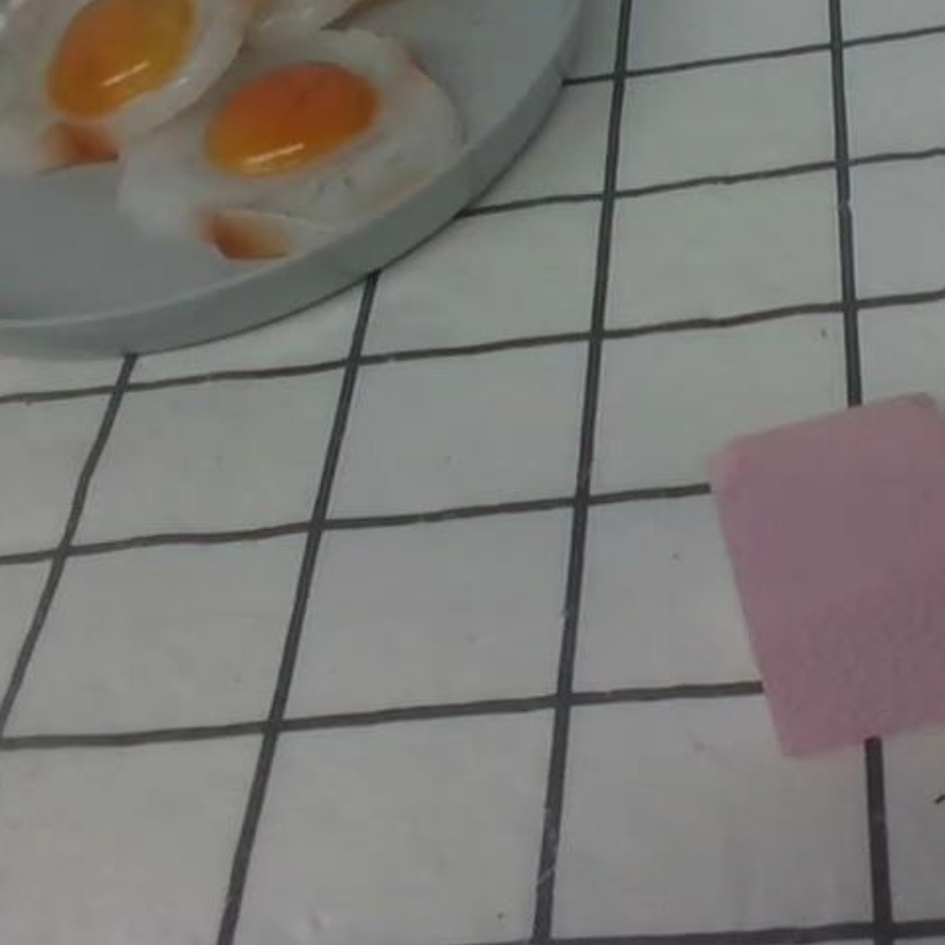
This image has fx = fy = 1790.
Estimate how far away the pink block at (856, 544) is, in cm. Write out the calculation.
Actual size ≈ 4.7 cm
Edges: (822, 418), (908, 731)
Size in pixels = √((908 - 822)² + (731 - 418)²) = 325 px
Distance from the camera = focal length · actual size / size in pixels = 1790 · 4.7 / 325 = 25.9 cm
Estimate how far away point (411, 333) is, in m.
0.349
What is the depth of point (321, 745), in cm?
28.5
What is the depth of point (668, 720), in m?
0.275
